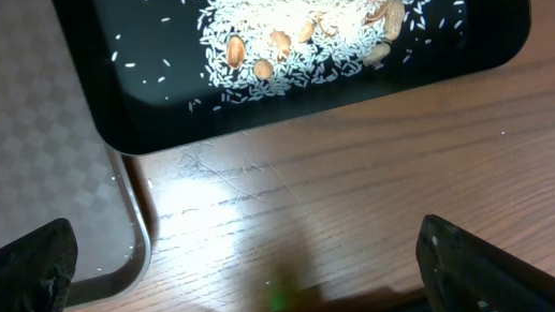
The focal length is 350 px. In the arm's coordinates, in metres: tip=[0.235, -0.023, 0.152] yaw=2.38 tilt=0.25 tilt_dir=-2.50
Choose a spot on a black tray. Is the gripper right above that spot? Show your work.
Black tray: pixel (147, 102)
Spot straight below the gripper: (231, 139)
Gap right in the picture ≈ -0.060 m
Gap up in the picture ≈ 0.019 m
Picture right, in the arm's axes = (cos(yaw), sin(yaw)) = (cos(2.38), sin(2.38)) = (-0.724, 0.690)
Picture up, in the arm's axes = (-sin(yaw), cos(yaw)) = (-0.690, -0.724)
Move = gap right * picture right + gap up * picture up = -0.060 * (-0.724, 0.690) + 0.019 * (-0.690, -0.724) = (0.030, -0.055) m
New position = tip + move = (0.235, -0.023) + (0.030, -0.055) = (0.265, -0.078) m
Length of the move = sqrt(0.030^2 + (-0.055)^2) = 0.063 m
Lined up (within 0.02 m)? 0.063 >= 0.02, so no
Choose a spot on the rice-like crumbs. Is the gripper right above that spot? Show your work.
Rice-like crumbs: pixel (307, 4)
Spot straight below the gripper: (231, 139)
Gap right in the picture ≈ 0.051 m
Gap up in the picture ≈ 0.087 m
Picture right, in the arm's axes = (cos(yaw), sin(yaw)) = (cos(2.38), sin(2.38)) = (-0.724, 0.690)
Picture up, in the arm's axes = (-sin(yaw), cos(yaw)) = (-0.690, -0.724)
Move = gap right * picture right + gap up * picture up = 0.051 * (-0.724, 0.690) + 0.087 * (-0.690, -0.724) = (-0.097, -0.028) m
New position = tip + move = (0.235, -0.023) + (-0.097, -0.028) = (0.138, -0.051) m
Length of the move = sqrt((-0.097)^2 + (-0.028)^2) = 0.101 m
Lined up (within 0.02 m)? 0.101 >= 0.02, so no
